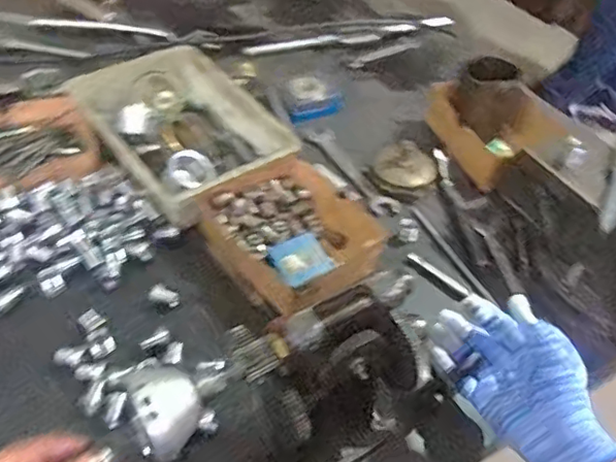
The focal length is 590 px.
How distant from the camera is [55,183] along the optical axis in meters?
0.63

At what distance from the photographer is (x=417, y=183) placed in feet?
2.37

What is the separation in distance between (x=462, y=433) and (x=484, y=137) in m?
0.41

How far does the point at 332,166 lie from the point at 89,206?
0.965 feet

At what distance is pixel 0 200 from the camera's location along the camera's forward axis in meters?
0.60

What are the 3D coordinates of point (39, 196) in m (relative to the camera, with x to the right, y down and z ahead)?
(-0.281, -0.036, 0.618)

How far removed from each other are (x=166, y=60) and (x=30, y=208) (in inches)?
10.57

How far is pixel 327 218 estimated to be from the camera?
0.67 m

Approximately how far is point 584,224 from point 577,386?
216 mm

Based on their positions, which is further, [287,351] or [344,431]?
[344,431]

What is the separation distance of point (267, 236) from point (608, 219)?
0.34 metres

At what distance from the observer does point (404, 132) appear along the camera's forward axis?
0.84m

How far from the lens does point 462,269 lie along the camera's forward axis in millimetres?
650

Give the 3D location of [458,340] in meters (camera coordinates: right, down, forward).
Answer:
(0.131, 0.095, 0.517)

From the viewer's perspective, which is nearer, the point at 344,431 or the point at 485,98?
the point at 344,431

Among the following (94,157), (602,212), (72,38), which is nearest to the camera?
(602,212)

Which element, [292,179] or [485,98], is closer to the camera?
[292,179]

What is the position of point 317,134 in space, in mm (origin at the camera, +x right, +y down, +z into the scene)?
(12, -126, 775)

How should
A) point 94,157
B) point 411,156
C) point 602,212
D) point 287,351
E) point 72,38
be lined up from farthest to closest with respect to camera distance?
point 72,38 > point 411,156 > point 94,157 > point 602,212 > point 287,351

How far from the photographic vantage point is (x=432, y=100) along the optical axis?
2.602 ft

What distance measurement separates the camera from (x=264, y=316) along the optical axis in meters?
0.58

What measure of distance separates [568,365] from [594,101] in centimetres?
175.4

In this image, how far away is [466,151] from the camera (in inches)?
29.45
